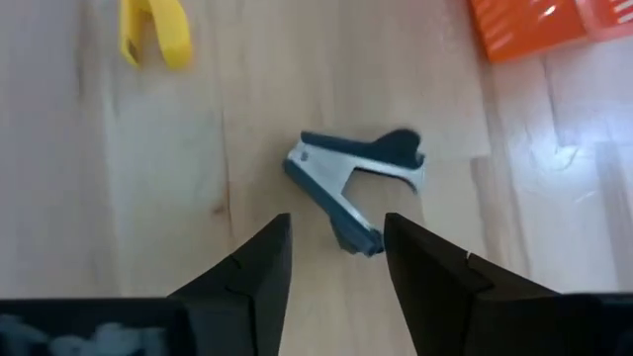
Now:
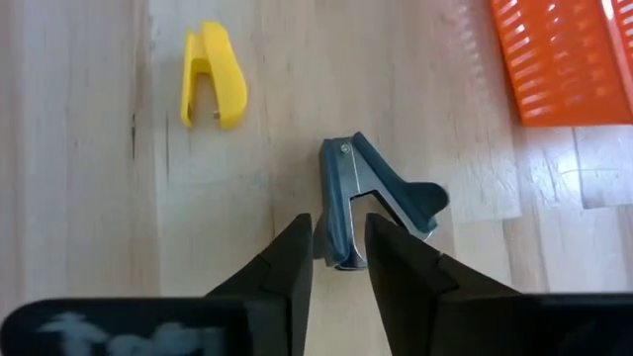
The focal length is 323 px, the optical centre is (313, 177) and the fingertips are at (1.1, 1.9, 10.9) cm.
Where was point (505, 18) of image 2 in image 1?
out of view
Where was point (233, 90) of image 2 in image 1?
[173, 21]
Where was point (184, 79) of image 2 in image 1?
[121, 10]
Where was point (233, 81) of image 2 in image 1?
[172, 12]
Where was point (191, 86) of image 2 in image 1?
[131, 21]
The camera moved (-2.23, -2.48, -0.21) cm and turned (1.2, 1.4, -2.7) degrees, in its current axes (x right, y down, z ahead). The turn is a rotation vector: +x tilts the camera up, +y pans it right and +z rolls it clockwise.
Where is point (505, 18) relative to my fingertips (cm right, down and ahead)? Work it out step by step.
Match in image 1: out of view, so can't triangulate
Depth ~ 16.5 cm
Right of the camera ~ 10.0 cm
Down from the camera ~ -8.3 cm
Offset = (right, down, depth) - fingertips = (10.0, -8.3, 16.5) - (1.1, 1.9, 10.9) = (8.9, -10.2, 5.6) cm
Between the fingers? no
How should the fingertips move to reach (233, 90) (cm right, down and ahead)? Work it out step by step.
Match in image 1: (173, 21)
Lens distortion: small
Corrected for the turn = (173, 21) rotated by (-1.2, -1.4, 2.7) degrees = (172, 21)
Disparity in y = 21 - 90 = -69 px
Pixels from centre = 21 - 177 = -156 px
Depth = (focal length * move down - pixels from centre * move ahead) / disparity = (323 * (-2.48) - (-156) * (-0.21)) / (-69) = (-801.04 - 32.76) / (-69) = -833.8 / (-69) = 12.1 cm
Right of the camera = (x - centre x) * depth / focal length = (233 - 313) * 12.1 / 323 = -3.0 cm
Down from the camera = (y - centre y) * depth / focal length = (90 - 177) * 12.1 / 323 = -3.3 cm
Offset = (right, down, depth) - fingertips = (-3.0, -3.3, 12.1) - (1.1, 1.9, 10.9) = (-4.1, -5.2, 1.2) cm
Between the fingers? no
